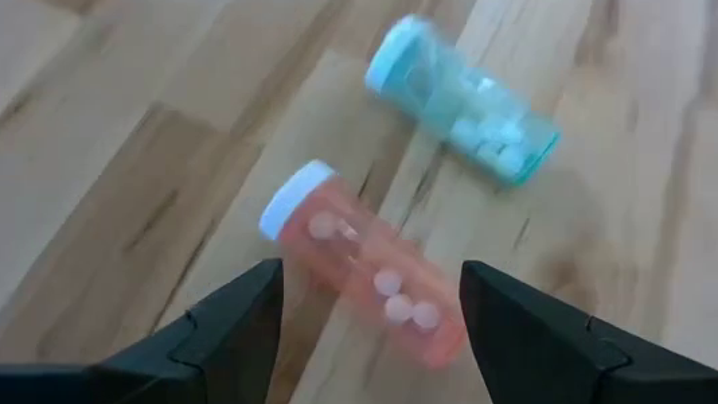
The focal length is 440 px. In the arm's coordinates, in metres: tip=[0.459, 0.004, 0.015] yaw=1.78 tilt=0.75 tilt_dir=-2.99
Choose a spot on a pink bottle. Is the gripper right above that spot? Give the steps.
Pink bottle: at (371, 283)
Going straight down, the gripper lands at: (369, 300)
Error right in the picture ≈ 0.001 m
Error up in the picture ≈ 0.005 m
Picture right, in the arm's axes = (cos(yaw), sin(yaw)) = (cos(1.78), sin(1.78)) = (-0.208, 0.978)
Picture up, in the arm's axes = (-sin(yaw), cos(yaw)) = (-0.978, -0.208)
Move = error right × picture right + error up × picture up = 0.001 × (-0.208, 0.978) + 0.005 × (-0.978, -0.208) = (-0.005, 0.000) m
New position = tip + move = (0.459, 0.004) + (-0.005, 0.000) = (0.454, 0.004) m
Length of the move = √((-0.005)² + 0.000²) = 0.005 m
Lined up (within 0.02 m)? 0.005 < 0.02, so yes
